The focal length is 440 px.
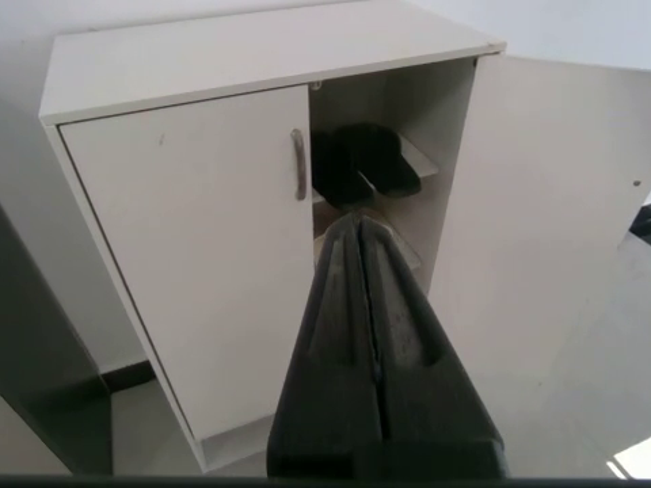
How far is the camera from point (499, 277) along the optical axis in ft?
2.057

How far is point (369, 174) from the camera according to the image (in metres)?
0.621

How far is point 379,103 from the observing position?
2.410ft

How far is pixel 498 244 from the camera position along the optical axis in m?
0.691

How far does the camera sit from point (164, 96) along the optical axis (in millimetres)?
363
